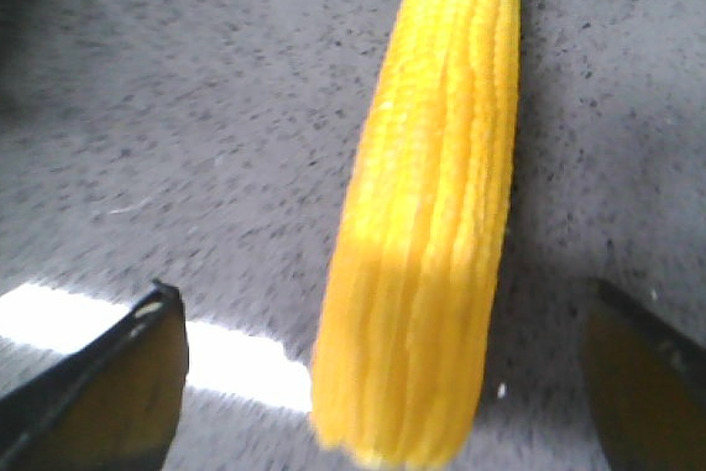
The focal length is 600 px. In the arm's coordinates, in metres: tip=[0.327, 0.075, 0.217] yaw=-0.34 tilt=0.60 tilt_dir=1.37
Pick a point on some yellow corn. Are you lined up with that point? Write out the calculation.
Yellow corn: at (397, 372)
Spot straight below the gripper: (403, 319)
Gap right in the picture ≈ -0.003 m
Gap up in the picture ≈ -0.014 m
Picture right, in the arm's axes = (cos(yaw), sin(yaw)) = (cos(-0.34), sin(-0.34)) = (0.943, -0.333)
Picture up, in the arm's axes = (-sin(yaw), cos(yaw)) = (0.333, 0.943)
Move = gap right × picture right + gap up × picture up = -0.003 × (0.943, -0.333) + (-0.014) × (0.333, 0.943) = (-0.007, -0.012) m
New position = tip + move = (0.327, 0.075) + (-0.007, -0.012) = (0.320, 0.063) m
Distance to move = √((-0.007)² + (-0.012)²) = 0.014 m
Lined up (within 0.02 m)? 0.014 < 0.02, so yes
